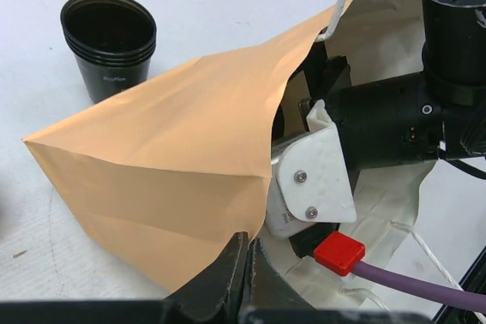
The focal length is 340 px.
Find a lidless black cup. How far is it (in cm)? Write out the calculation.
Position in the image: (110, 31)
Edge pixels: (74, 54), (154, 20)
Size in the image = sqrt((154 - 74)^2 + (54 - 20)^2) = 87 px
Actual size ≈ 8.9 cm
Depth = focal length * actual size / size in the image = 340 * 8.9 / 87 = 34.8 cm
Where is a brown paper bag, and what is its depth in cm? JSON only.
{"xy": [161, 168], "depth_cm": 16.8}
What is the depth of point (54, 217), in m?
0.346
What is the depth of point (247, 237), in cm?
13.8
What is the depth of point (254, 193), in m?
0.142
